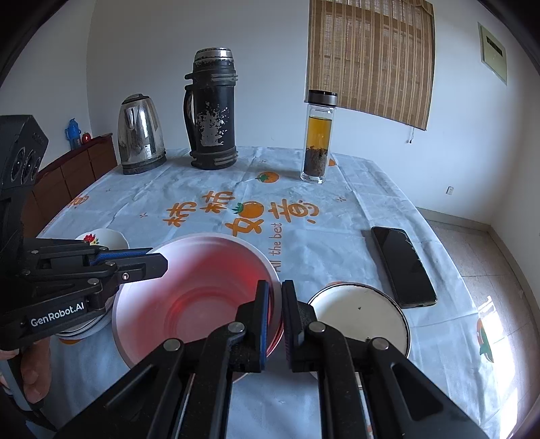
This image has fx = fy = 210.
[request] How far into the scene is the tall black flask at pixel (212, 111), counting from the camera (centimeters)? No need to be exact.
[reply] Its depth is about 43cm.
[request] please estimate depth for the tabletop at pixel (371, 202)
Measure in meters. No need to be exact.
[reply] 0.42m or so.
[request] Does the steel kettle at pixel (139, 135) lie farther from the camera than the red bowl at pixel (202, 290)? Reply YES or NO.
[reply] YES
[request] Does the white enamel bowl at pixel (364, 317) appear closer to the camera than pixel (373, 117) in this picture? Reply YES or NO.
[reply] YES
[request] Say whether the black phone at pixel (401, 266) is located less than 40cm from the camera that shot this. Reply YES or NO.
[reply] YES
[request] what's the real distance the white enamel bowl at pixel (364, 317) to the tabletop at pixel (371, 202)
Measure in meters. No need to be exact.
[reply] Straight line: 0.30m.
